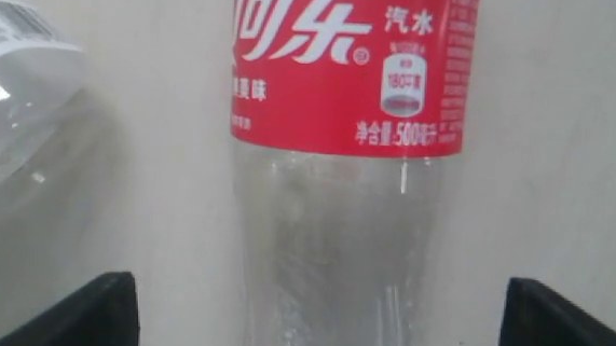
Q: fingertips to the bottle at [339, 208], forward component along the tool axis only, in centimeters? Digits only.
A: 6.3
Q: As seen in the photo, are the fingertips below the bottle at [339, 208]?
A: yes
